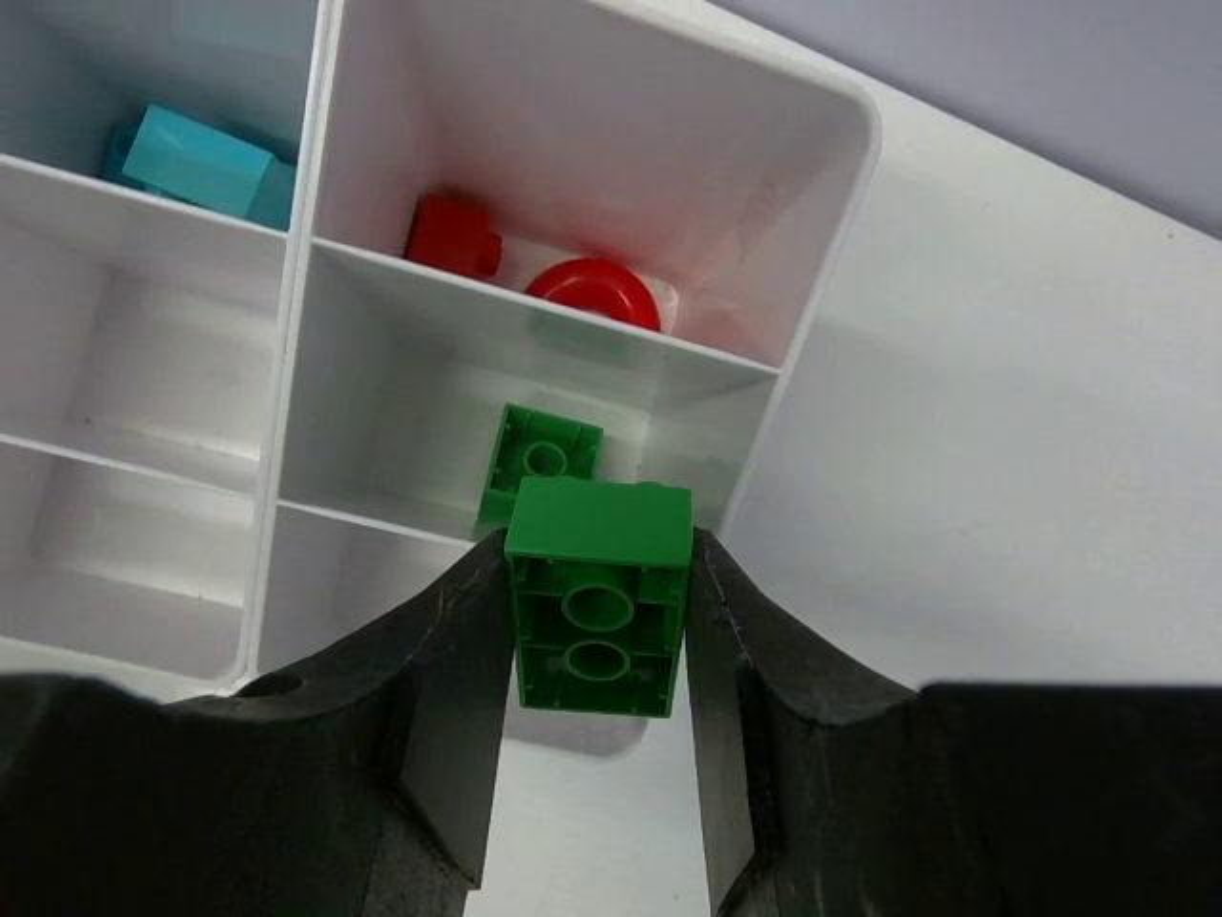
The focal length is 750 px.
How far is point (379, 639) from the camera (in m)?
0.092
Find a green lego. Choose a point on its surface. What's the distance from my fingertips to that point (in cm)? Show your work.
Where the fingertips would meet: pixel (599, 547), depth ≈ 14.9 cm
Green lego: pixel (596, 553), depth ≈ 12.8 cm
Forward = object depth − fingertip depth = 12.8 − 14.9 = -2.1 cm
Right of the fingertips ≈ 0.0 cm
Down from the fingertips ≈ -0.2 cm
Straight-line distance = √(forward² + right² + down²) = √((-2.1)² + 0.0² + (-0.2)²) = 2.1 cm
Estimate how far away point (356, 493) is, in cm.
20.8
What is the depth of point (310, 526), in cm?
17.7
